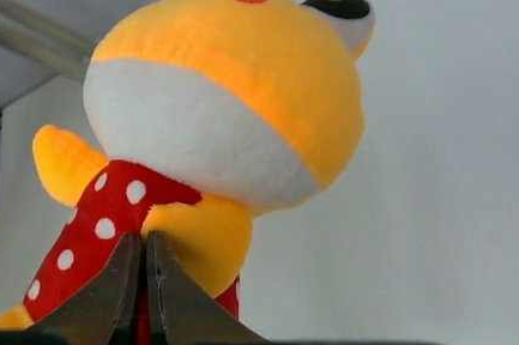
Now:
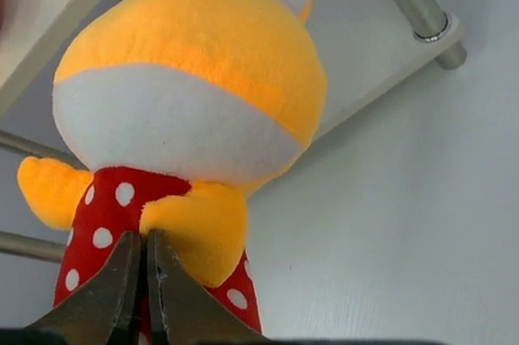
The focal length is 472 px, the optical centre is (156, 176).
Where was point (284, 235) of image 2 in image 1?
hidden
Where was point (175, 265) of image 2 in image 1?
on the gripper
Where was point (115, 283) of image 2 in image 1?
on the gripper
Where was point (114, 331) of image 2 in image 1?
on the gripper
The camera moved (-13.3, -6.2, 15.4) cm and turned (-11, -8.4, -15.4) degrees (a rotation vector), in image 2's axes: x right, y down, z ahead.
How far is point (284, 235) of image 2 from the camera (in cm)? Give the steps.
Same point in image 1: hidden, so can't triangulate
Depth ≈ 53.4 cm
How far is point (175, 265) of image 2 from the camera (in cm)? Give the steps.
Same point in image 1: it moves with the camera, so can't triangulate
Depth ≈ 11.0 cm
